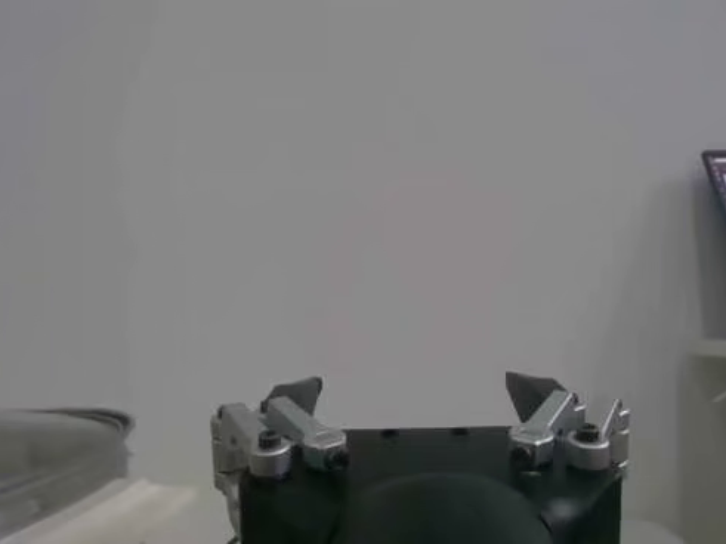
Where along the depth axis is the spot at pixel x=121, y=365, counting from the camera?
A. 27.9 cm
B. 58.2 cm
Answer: B. 58.2 cm
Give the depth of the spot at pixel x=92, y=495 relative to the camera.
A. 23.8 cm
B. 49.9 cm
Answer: A. 23.8 cm
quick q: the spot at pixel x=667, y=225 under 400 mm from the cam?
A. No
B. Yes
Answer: A. No
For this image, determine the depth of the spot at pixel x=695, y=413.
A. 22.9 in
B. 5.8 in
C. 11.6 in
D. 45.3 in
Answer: A. 22.9 in
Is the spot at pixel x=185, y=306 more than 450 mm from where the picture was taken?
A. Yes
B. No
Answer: A. Yes
